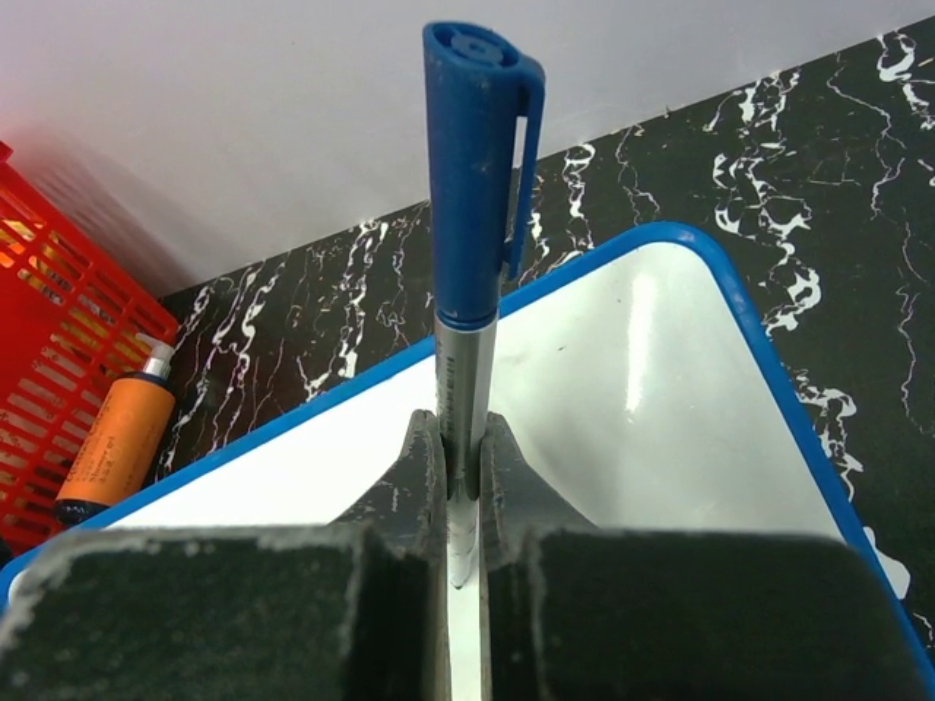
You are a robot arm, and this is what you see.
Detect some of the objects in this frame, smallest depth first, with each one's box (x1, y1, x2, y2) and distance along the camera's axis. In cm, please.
white board with blue edge: [80, 223, 885, 577], 18.3 cm
orange bottle: [54, 334, 175, 526], 47.7 cm
red plastic basket: [0, 142, 178, 555], 52.1 cm

